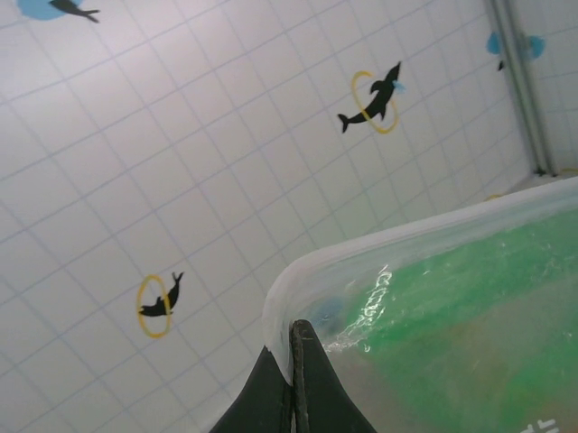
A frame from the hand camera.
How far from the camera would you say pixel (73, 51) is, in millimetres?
489 mm
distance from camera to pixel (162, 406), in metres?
0.611 m
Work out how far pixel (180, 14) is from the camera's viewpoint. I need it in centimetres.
53.0 cm
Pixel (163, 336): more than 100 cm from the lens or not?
nope
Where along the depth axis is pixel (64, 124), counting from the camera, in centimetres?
49.8 cm
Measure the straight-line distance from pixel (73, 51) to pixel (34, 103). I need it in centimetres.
8.9 cm
